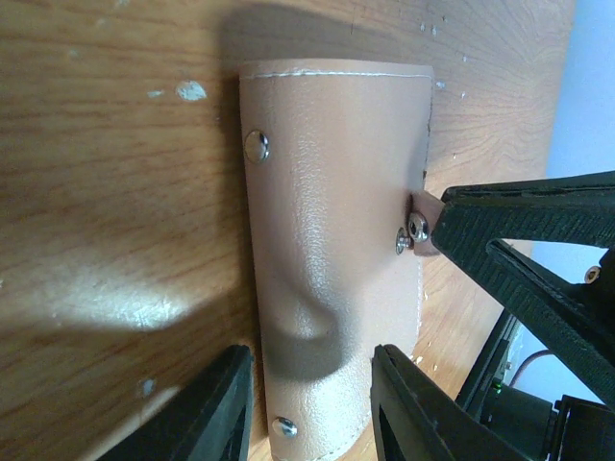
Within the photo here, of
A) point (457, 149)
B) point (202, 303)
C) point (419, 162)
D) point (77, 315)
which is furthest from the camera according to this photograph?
point (457, 149)

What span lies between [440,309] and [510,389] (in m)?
0.26

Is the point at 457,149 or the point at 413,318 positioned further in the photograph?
the point at 457,149

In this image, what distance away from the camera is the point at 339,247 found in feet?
0.29

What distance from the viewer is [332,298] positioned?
9.0 centimetres

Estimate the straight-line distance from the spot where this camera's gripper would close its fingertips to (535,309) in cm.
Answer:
6.5

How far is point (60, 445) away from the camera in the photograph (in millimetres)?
65

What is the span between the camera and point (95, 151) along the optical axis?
6.1 centimetres

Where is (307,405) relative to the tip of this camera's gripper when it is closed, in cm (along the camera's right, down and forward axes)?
(0.0, 1.0, 0.2)

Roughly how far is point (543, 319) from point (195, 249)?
9.5cm

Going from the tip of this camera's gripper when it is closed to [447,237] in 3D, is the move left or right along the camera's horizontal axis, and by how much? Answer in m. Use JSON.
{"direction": "right", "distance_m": 0.040}

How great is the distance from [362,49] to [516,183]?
6.2 cm

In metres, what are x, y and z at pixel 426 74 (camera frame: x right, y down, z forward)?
(0.035, -0.046, 0.108)

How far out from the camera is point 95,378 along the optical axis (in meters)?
0.07

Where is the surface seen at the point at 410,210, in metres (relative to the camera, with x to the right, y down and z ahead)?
(0.032, -0.006, 0.114)

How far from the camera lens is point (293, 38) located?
92 millimetres

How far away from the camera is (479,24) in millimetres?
201

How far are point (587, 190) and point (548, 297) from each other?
31mm

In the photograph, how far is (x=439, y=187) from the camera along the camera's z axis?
0.641 feet

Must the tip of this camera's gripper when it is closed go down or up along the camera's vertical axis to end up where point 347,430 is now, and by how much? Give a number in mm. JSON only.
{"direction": "down", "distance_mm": 21}

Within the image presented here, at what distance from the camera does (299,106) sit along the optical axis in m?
0.07

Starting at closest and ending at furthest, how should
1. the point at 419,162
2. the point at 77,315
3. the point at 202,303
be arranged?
the point at 77,315 → the point at 202,303 → the point at 419,162

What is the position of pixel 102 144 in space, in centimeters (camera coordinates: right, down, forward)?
(-3.4, -1.4, 6.2)

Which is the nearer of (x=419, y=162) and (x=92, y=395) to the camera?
(x=92, y=395)

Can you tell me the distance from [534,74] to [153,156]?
39.2 cm

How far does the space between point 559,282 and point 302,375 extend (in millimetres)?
90
